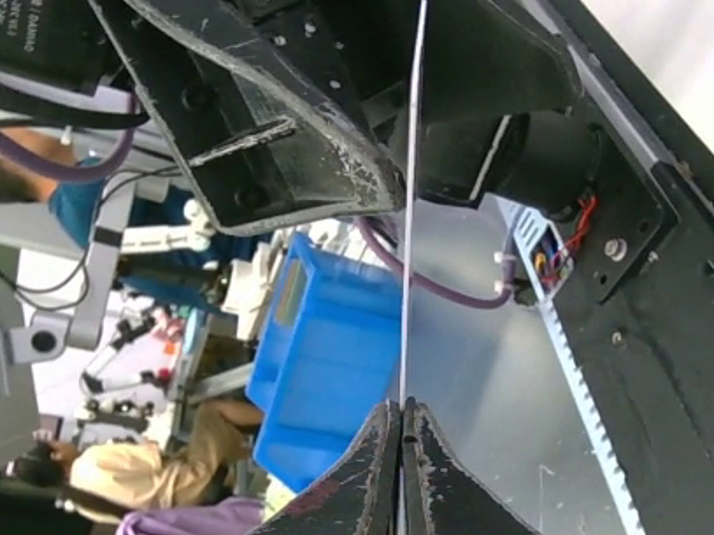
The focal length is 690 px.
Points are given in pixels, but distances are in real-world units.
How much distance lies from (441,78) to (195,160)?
0.249 feet

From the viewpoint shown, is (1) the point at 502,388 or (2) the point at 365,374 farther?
(2) the point at 365,374

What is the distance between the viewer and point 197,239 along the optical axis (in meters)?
1.351

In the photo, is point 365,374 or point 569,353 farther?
point 365,374

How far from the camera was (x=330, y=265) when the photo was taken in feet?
2.178

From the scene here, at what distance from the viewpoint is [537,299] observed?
1.543 ft

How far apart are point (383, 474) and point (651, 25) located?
16.69 inches

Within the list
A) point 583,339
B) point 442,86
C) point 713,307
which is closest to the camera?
point 442,86

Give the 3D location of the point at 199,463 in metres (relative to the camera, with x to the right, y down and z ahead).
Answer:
(-0.672, 0.842, 2.948)

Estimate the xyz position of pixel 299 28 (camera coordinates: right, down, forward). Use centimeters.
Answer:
(-1.7, -7.1, 21.5)

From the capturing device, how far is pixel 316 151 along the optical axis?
6.61 inches

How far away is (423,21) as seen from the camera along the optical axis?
0.640 feet

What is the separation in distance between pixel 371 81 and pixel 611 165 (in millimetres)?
239

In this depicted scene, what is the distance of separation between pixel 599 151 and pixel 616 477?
0.669ft

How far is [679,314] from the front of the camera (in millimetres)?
336

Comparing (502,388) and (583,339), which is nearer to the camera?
(583,339)

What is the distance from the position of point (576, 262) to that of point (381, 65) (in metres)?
0.249

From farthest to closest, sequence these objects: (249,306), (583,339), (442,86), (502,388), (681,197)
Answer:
(249,306) → (502,388) → (583,339) → (681,197) → (442,86)

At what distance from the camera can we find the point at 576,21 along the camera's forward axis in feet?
1.742

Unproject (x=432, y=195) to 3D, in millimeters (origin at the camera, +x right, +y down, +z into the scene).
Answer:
(44, -41, 400)

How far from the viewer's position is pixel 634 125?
41.7 cm

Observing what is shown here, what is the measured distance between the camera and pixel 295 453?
0.683 metres

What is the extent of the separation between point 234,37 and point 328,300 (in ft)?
1.577
